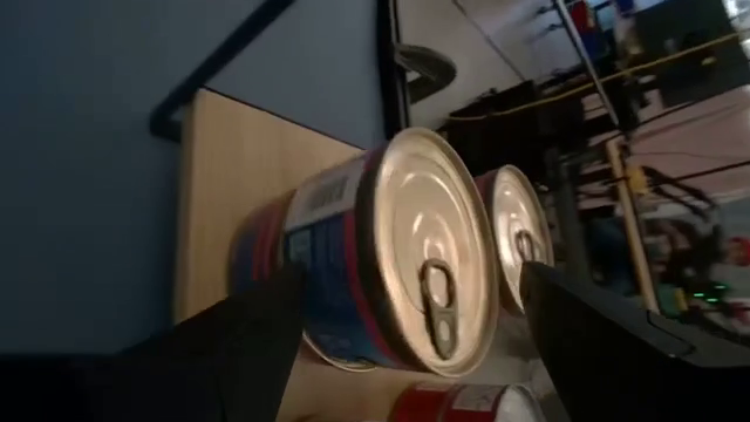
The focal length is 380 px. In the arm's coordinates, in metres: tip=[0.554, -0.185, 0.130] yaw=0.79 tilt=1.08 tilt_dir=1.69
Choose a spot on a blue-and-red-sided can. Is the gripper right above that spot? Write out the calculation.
Blue-and-red-sided can: at (375, 264)
Where the gripper would land: (391, 282)
Error right in the picture: about -0.006 m
Error up in the picture: about 0.005 m
Picture right, in the arm's axes = (cos(yaw), sin(yaw)) = (cos(0.79), sin(0.79)) = (0.704, 0.710)
Picture up, in the arm's axes = (-sin(yaw), cos(yaw)) = (-0.710, 0.704)
Move = error right * picture right + error up * picture up = -0.006 * (0.704, 0.710) + 0.005 * (-0.710, 0.704) = (-0.008, -0.001) m
New position = tip + move = (0.554, -0.185) + (-0.008, -0.001) = (0.546, -0.186) m
Distance to move = sqrt((-0.008)^2 + (-0.001)^2) = 0.008 m
Lined up (within 0.02 m)? 0.008 < 0.02, so yes
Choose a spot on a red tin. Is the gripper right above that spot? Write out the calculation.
Red tin: at (470, 403)
Where the gripper would land: (391, 282)
Error right in the picture: about 0.114 m
Error up in the picture: about -0.039 m
Picture right, in the arm's axes = (cos(yaw), sin(yaw)) = (cos(0.79), sin(0.79)) = (0.704, 0.710)
Picture up, in the arm's axes = (-sin(yaw), cos(yaw)) = (-0.710, 0.704)
Move = error right * picture right + error up * picture up = 0.114 * (0.704, 0.710) + (-0.039) * (-0.710, 0.704) = (0.108, 0.053) m
New position = tip + move = (0.554, -0.185) + (0.108, 0.053) = (0.662, -0.132) m
Distance to move = sqrt(0.108^2 + 0.053^2) = 0.120 m
Lined up (within 0.02 m)? 0.120 >= 0.02, so no
